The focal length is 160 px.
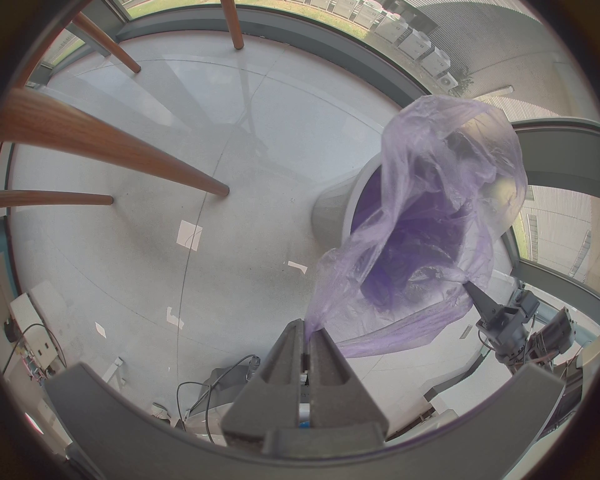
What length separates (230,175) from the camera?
0.34 m

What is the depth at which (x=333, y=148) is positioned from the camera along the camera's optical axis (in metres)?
0.36

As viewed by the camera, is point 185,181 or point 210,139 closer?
point 185,181

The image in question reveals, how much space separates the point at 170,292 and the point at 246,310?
22.8 cm

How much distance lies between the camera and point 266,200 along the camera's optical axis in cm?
36.1

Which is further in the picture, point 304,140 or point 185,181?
point 304,140

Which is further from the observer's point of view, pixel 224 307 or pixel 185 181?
pixel 224 307

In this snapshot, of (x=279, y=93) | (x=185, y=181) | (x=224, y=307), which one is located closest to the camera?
(x=185, y=181)

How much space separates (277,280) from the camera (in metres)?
0.41

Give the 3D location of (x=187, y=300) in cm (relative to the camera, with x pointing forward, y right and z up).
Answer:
(38.4, -31.6, -16.7)

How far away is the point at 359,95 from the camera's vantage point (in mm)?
328

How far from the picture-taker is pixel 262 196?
1.174ft

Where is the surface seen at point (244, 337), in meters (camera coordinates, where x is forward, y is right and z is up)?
(0.435, -0.167, -0.293)

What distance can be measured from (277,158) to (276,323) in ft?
1.44

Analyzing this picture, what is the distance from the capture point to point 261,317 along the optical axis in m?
0.43

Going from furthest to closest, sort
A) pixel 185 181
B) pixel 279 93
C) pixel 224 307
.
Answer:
pixel 224 307 > pixel 279 93 > pixel 185 181

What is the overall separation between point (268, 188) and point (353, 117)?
286 millimetres

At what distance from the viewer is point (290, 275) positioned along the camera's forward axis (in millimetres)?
410

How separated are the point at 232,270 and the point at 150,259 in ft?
0.80

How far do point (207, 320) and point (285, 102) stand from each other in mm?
616

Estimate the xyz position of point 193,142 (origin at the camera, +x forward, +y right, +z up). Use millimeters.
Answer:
(304, -249, 230)

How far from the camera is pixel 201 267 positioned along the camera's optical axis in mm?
371

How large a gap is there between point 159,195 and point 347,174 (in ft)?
1.54
